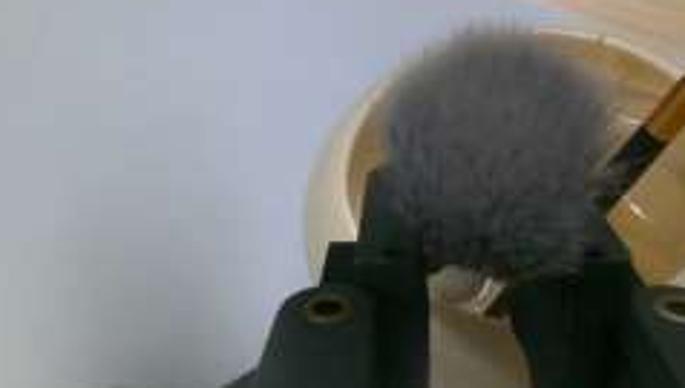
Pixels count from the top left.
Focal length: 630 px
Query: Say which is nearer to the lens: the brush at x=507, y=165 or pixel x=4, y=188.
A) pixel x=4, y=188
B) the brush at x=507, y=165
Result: B
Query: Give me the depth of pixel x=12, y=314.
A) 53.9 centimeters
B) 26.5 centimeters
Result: B
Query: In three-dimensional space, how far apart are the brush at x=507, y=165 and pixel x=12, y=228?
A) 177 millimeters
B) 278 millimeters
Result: B
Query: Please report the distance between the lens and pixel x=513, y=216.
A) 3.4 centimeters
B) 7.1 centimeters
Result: B
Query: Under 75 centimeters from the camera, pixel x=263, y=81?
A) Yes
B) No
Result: A
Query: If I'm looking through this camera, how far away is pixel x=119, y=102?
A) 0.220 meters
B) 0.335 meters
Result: B
